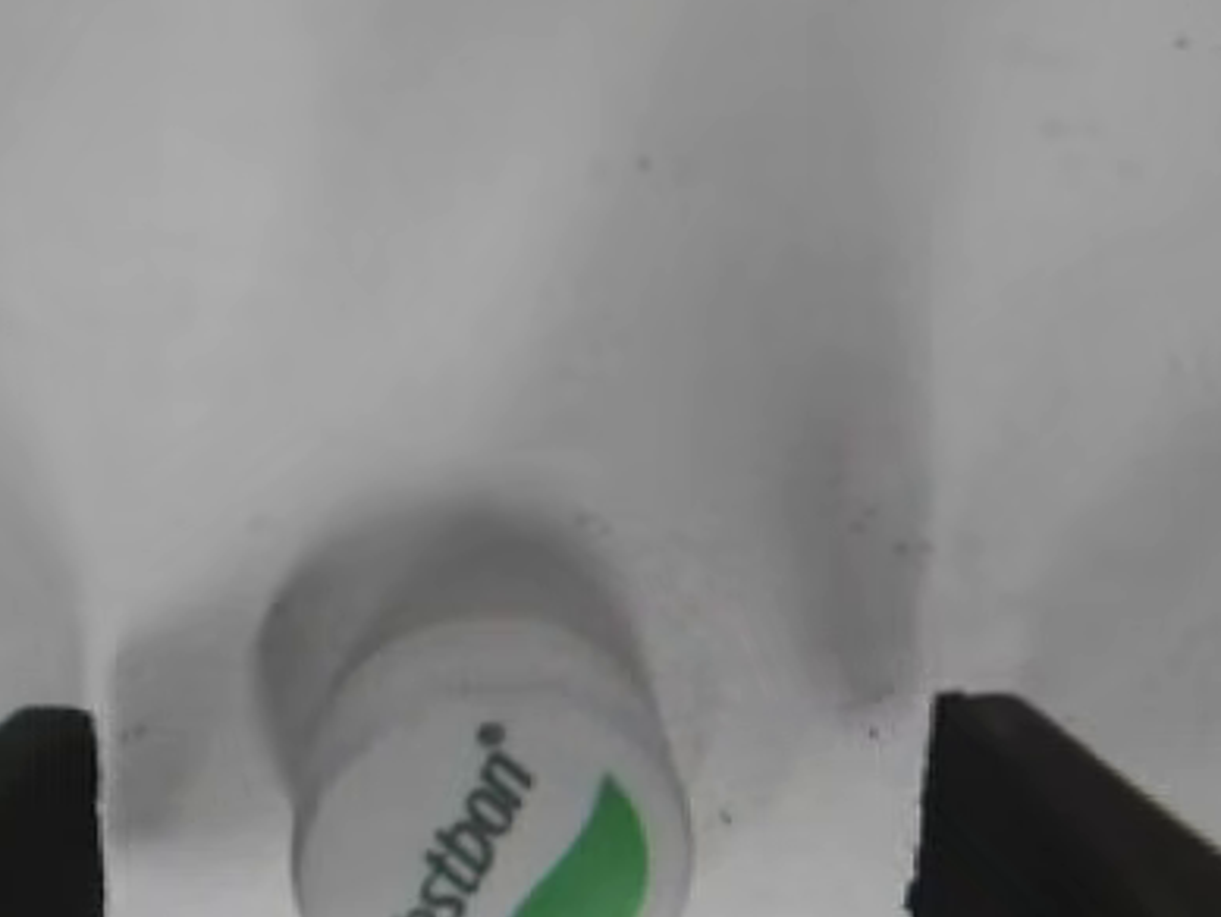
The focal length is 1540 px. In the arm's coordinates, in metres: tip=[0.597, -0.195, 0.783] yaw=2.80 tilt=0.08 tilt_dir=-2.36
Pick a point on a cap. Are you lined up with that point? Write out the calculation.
Cap: at (475, 846)
Going straight down, the gripper lands at: (522, 818)
Gap right in the picture: about -0.004 m
Gap up in the picture: about 0.003 m
Picture right, in the arm's axes = (cos(yaw), sin(yaw)) = (cos(2.80), sin(2.80)) = (-0.942, 0.335)
Picture up, in the arm's axes = (-sin(yaw), cos(yaw)) = (-0.335, -0.942)
Move = gap right * picture right + gap up * picture up = -0.004 * (-0.942, 0.335) + 0.003 * (-0.335, -0.942) = (0.003, -0.004) m
Target = tip + move = (0.597, -0.195) + (0.003, -0.004) = (0.600, -0.199) m
Distance to move = sqrt(0.003^2 + (-0.004)^2) = 0.005 m
Lined up (within 0.02 m)? 0.005 < 0.02, so yes
